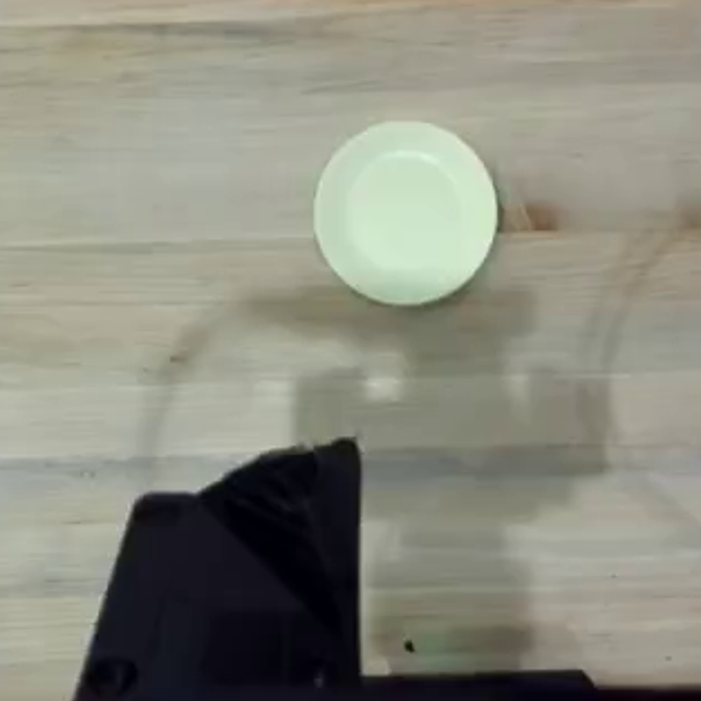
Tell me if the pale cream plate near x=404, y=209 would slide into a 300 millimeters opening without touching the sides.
yes
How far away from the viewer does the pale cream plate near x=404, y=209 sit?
Around 52.0 centimeters.
